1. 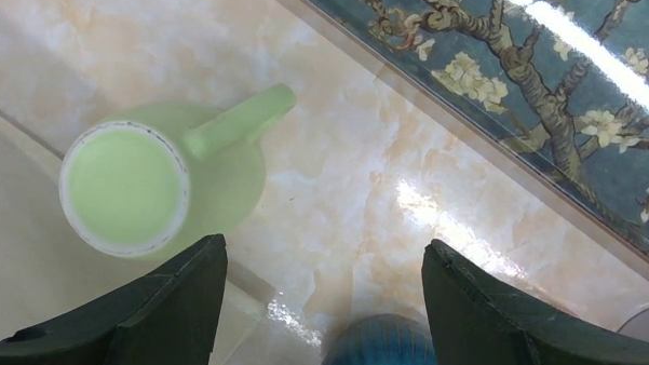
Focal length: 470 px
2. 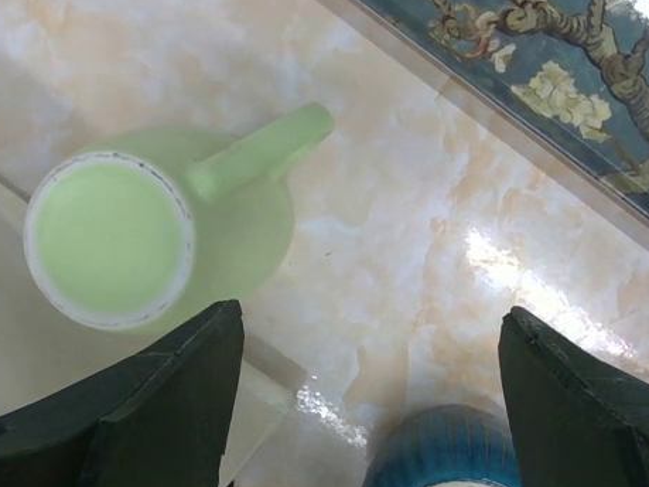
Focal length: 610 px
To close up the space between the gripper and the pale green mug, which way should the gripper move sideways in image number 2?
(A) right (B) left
B
